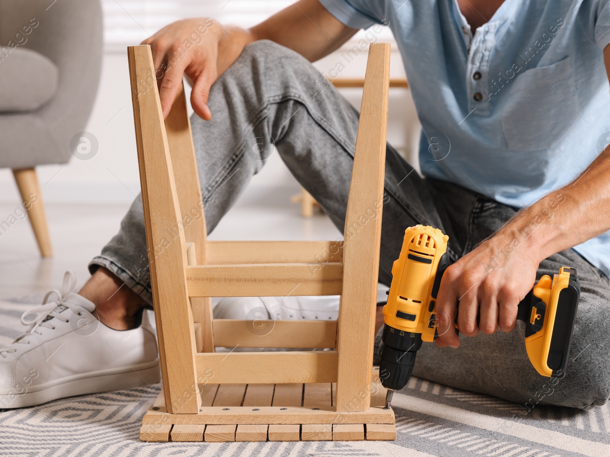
Question: What's the range from the camera to the wooden furniture frame seen at (257, 271) in mm? Leave out the unit.
Answer: 909

Question: distance from camera to the wooden crossbar seen at (265, 280) in mm? Leave out the unit.
Answer: 910

Question: Of the yellow electric screwdriver seen at (423, 326) and the spot at pixel (275, 310), is the latter farther from the camera? True or false?
Answer: true

Question: please estimate depth for the spot at pixel (519, 101)
Give it in mm. Leave out the unit.
Answer: 1132

Question: Next: the spot at pixel (560, 116) or the spot at pixel (173, 304), which is closer to the camera?
Answer: spot at pixel (173, 304)

